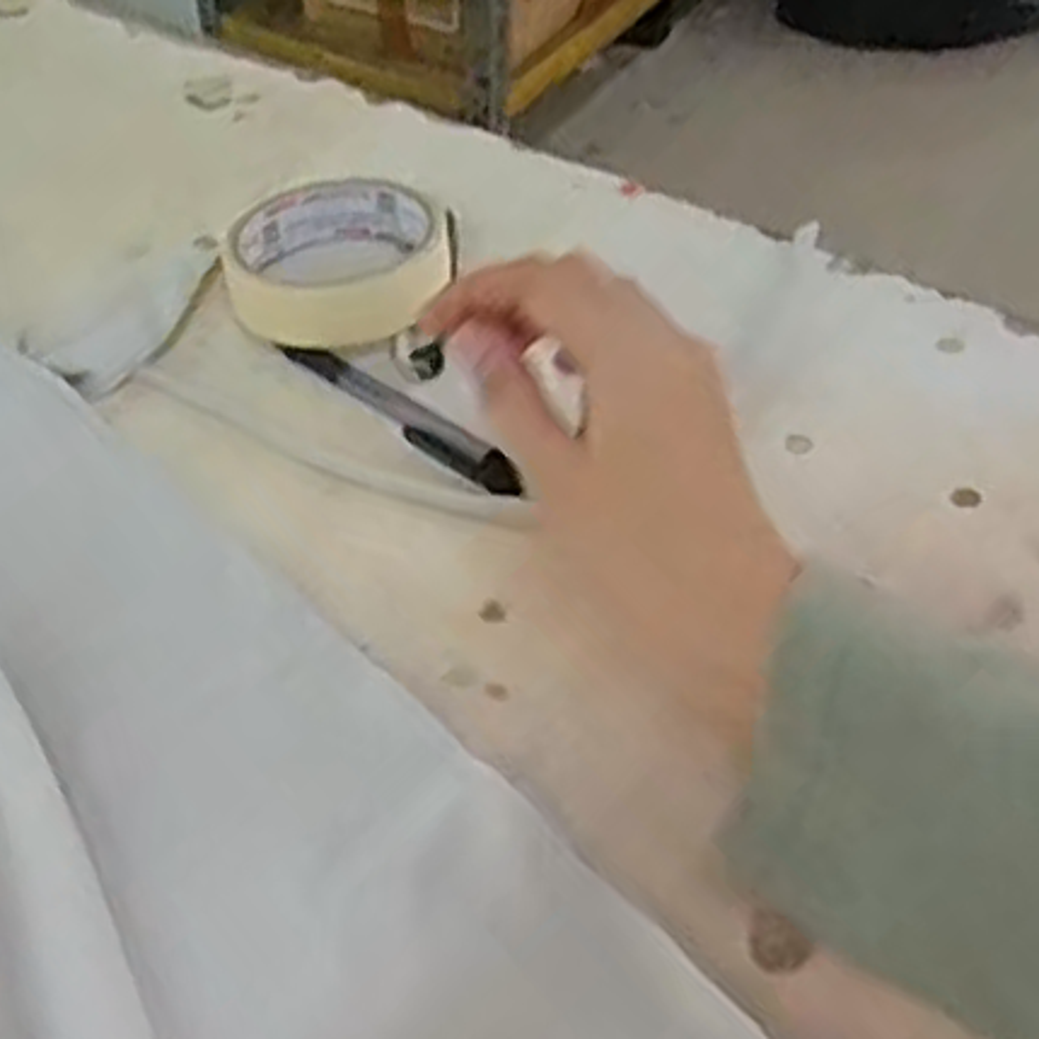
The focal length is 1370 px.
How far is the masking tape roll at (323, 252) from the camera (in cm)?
54.3
